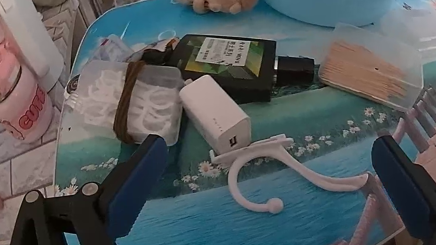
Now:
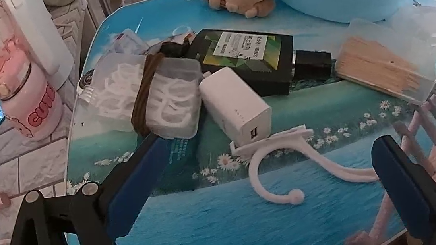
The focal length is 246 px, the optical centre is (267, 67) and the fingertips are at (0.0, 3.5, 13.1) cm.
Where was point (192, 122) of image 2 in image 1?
[172, 130]
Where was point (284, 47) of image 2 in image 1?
[267, 53]
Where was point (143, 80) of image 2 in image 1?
[125, 87]
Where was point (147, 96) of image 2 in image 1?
[128, 103]
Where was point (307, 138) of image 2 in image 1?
[287, 146]
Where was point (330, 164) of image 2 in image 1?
[310, 173]
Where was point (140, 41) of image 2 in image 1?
[125, 46]
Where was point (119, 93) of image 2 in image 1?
[103, 100]
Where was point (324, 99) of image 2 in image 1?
[307, 106]
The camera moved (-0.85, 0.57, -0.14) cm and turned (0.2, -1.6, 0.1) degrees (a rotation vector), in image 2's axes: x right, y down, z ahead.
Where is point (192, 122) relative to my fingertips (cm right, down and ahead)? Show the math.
Match in image 1: (172, 130)
Lens distortion: too large to triangulate
Depth ≈ 13.9 cm
Right of the camera ≈ -4.5 cm
Down from the camera ≈ 3.3 cm
From the fingertips = (right, down, depth) - fingertips = (-4.5, 3.3, 13.9) - (0.0, 3.5, 13.1) = (-4.5, -0.2, 0.8) cm
Is that point where the fingertips would close? maybe
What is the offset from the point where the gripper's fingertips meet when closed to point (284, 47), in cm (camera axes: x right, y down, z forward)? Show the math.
Match in image 1: (267, 53)
Lens distortion: too large to triangulate
Depth ≈ 19.2 cm
Right of the camera = (x - centre x) · depth / focal length = (284 - 267) · 19.2 / 246 = 1.3 cm
Down from the camera = (y - centre y) · depth / focal length = (47 - 67) · 19.2 / 246 = -1.6 cm
From the fingertips = (right, down, depth) - fingertips = (1.3, -1.6, 19.2) - (0.0, 3.5, 13.1) = (1.3, -5.1, 6.1) cm
Is that point where the fingertips would close? no
